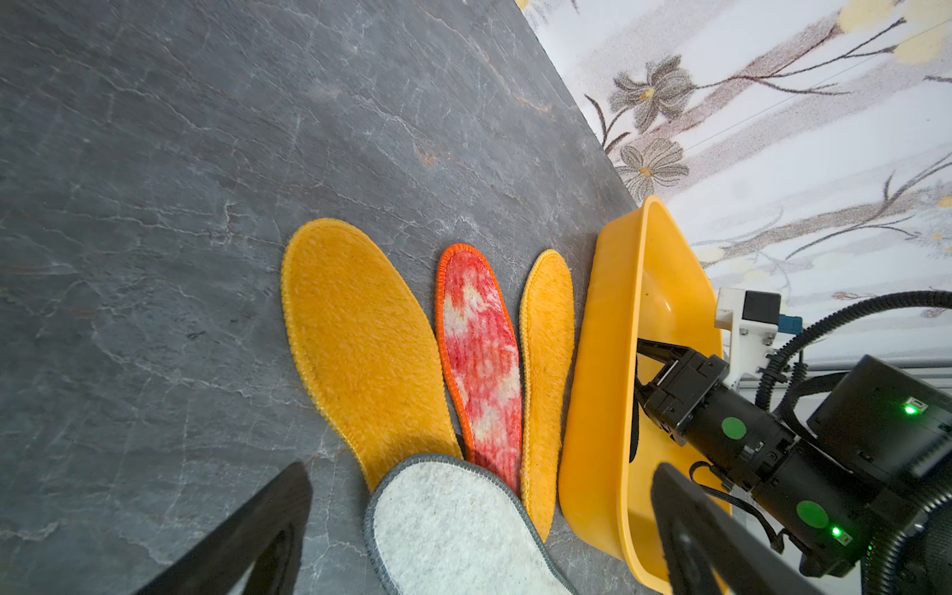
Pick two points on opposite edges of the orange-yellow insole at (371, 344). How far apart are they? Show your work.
Physical size ≈ 7.9 cm
Edge pixels: (299, 372), (429, 323)
Apparent size = √((429 - 299)² + (372 - 323)²) = 139 px
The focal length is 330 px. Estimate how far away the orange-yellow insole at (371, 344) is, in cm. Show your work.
Depth = focal length · physical size / apparent size = 330 · 7.9 / 139 = 18.8 cm
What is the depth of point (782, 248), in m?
0.55
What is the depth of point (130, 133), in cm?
14.4
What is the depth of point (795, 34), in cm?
36.0
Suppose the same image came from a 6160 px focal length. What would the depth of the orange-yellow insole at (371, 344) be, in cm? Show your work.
Depth = focal length · physical size / apparent size = 6160 · 7.9 / 139 = 350.1 cm
